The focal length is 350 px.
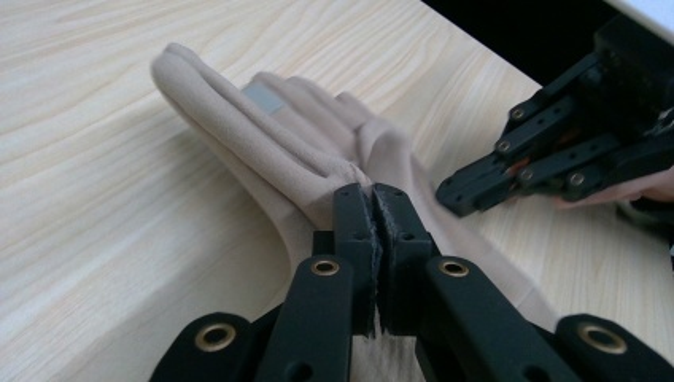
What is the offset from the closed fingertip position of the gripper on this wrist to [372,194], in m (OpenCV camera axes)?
(0.002, -0.005, 0.001)

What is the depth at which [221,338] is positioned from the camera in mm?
58

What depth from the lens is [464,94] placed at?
0.31m

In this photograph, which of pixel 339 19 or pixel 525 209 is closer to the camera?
pixel 525 209

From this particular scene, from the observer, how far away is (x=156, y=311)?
0.13 m

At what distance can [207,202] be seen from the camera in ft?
0.55

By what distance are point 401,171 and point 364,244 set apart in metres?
0.12

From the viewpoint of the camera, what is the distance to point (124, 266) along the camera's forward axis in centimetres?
13.9

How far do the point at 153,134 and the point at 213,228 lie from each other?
0.201 ft

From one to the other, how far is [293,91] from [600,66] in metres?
0.17

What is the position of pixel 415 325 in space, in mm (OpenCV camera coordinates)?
(19, 32, 80)

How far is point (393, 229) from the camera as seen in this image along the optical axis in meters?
0.08

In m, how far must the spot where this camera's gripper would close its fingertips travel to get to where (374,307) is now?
0.04

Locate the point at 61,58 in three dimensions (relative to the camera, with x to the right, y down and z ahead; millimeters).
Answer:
(-145, -70, 181)

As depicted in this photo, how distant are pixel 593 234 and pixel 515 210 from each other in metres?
0.07

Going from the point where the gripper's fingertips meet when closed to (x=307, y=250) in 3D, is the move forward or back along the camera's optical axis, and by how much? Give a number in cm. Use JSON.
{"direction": "forward", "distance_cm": 2.6}

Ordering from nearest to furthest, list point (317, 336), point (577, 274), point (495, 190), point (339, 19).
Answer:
point (317, 336) → point (495, 190) → point (577, 274) → point (339, 19)

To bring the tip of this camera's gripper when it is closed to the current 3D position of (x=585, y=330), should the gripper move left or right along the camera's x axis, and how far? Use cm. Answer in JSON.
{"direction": "right", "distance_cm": 3.1}

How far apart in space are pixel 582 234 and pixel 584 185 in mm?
116

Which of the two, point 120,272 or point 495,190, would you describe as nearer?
point 120,272

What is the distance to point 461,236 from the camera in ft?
0.65

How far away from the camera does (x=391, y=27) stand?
32.7 centimetres

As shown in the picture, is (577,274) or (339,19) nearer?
(577,274)

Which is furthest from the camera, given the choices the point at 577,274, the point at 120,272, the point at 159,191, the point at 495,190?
the point at 577,274

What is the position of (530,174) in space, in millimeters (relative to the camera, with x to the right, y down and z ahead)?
(101, -8, 178)

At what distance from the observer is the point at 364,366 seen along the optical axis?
116 millimetres

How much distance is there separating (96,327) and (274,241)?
3.01 inches
